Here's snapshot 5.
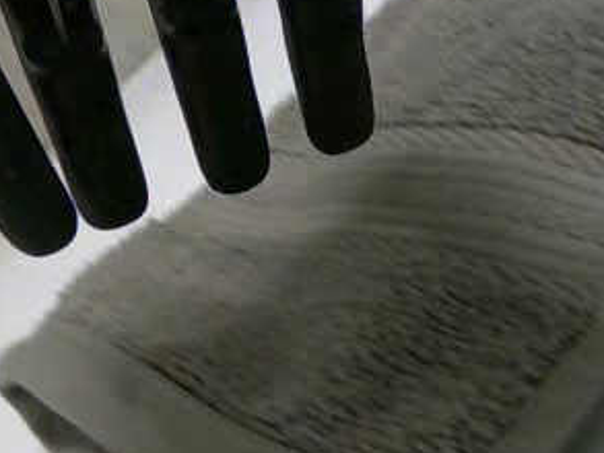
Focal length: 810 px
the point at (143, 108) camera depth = 63 centimeters
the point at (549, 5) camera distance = 19 centimeters
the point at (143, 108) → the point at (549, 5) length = 48 centimeters
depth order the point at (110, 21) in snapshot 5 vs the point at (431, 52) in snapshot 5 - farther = the point at (110, 21) in snapshot 5
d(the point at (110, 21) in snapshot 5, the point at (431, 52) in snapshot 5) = 58 centimeters
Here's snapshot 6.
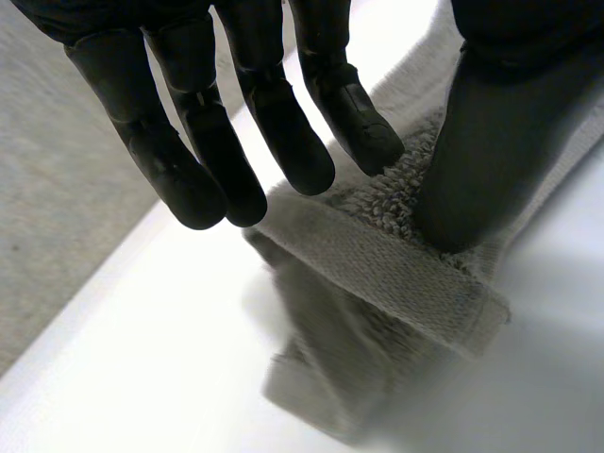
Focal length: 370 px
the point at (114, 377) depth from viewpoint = 28 centimeters
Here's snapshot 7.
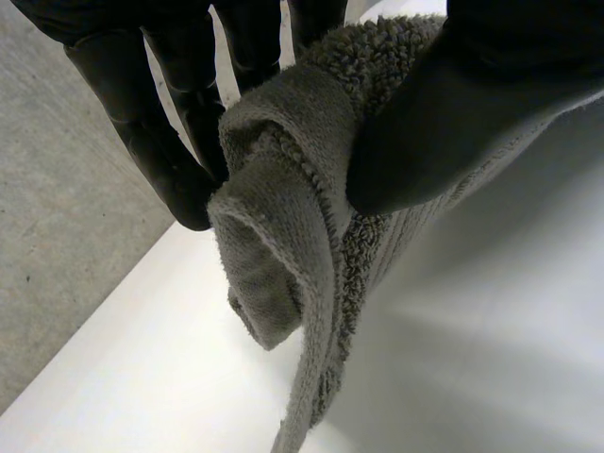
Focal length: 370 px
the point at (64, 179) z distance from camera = 53 centimeters
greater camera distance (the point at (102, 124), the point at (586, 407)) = the point at (102, 124)
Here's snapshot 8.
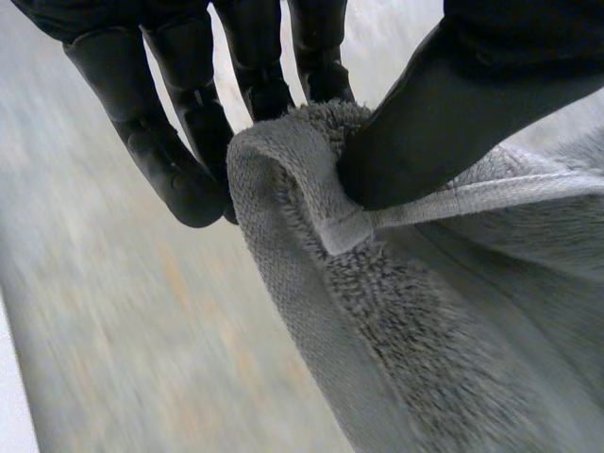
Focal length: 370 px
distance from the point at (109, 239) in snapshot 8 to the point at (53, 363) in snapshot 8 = 20 centimeters
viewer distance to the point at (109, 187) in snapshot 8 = 61 centimeters
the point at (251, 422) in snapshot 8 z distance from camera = 49 centimeters
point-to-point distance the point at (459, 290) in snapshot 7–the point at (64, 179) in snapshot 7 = 55 centimeters
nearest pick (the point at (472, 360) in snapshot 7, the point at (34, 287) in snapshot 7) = the point at (472, 360) in snapshot 7
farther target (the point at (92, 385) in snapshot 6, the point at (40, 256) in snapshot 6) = the point at (40, 256) in snapshot 6
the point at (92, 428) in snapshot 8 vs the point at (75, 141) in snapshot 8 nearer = the point at (92, 428) in snapshot 8
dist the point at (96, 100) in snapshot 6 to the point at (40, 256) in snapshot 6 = 24 centimeters
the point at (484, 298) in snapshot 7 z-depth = 21 centimeters
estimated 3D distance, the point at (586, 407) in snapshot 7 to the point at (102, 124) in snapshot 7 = 63 centimeters
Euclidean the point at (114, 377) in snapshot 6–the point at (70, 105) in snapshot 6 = 42 centimeters
